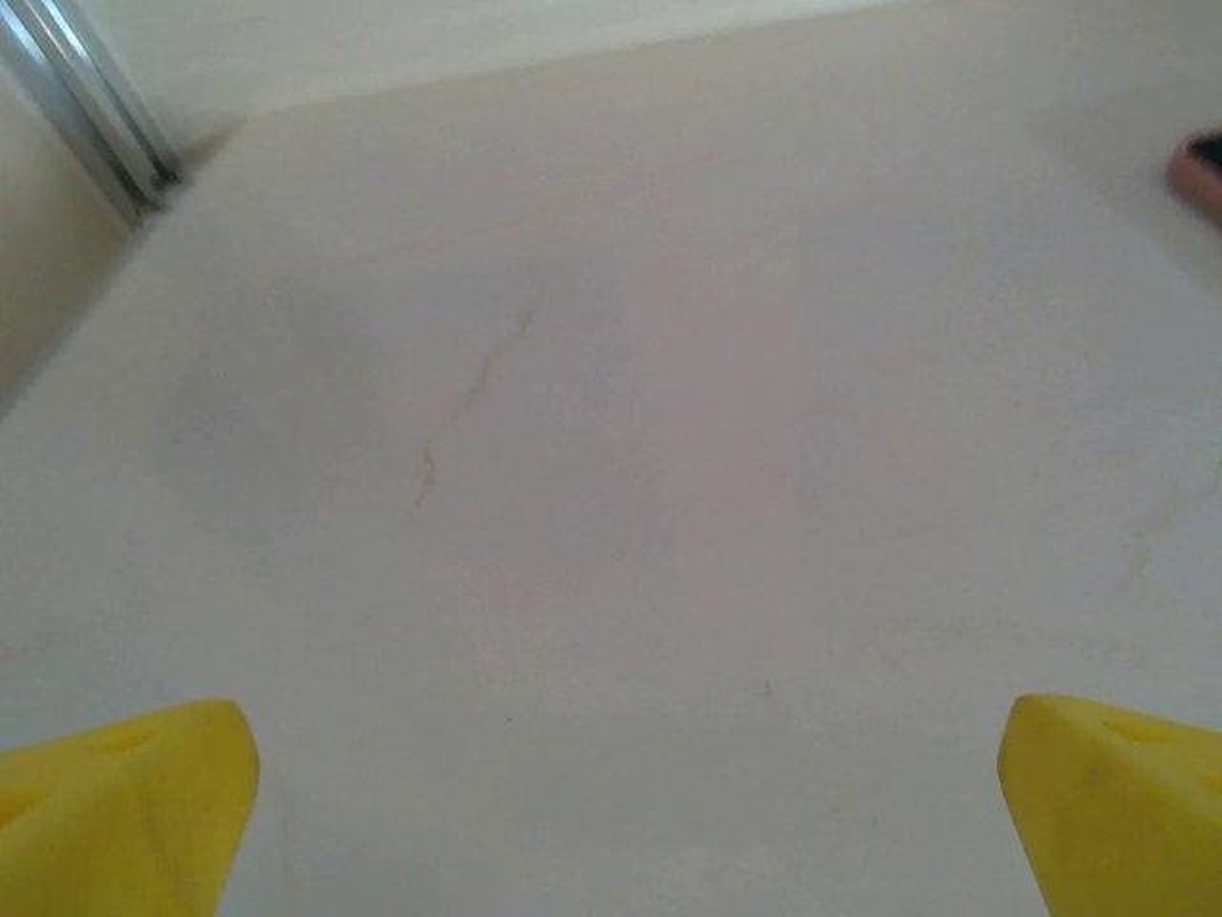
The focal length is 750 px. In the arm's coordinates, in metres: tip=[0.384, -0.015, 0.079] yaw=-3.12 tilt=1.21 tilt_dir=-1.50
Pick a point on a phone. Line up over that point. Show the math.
Phone: at (1194, 172)
Spot straight below the gripper: (679, 883)
Error right in the picture ≈ 0.180 m
Error up in the picture ≈ 0.191 m
Picture right, in the arm's axes = (cos(yaw), sin(yaw)) = (cos(-3.12), sin(-3.12)) = (-1.000, -0.022)
Picture up, in the arm's axes = (-sin(yaw), cos(yaw)) = (0.022, -1.000)
Move = error right * picture right + error up * picture up = 0.180 * (-1.000, -0.022) + 0.191 * (0.022, -1.000) = (-0.176, -0.195) m
Goal = tip + move = (0.384, -0.015) + (-0.176, -0.195) = (0.208, -0.210) m
Length of the move = sqrt((-0.176)^2 + (-0.195)^2) = 0.263 m
Lined up before moving (within 0.02 m)? 0.263 >= 0.02, so no
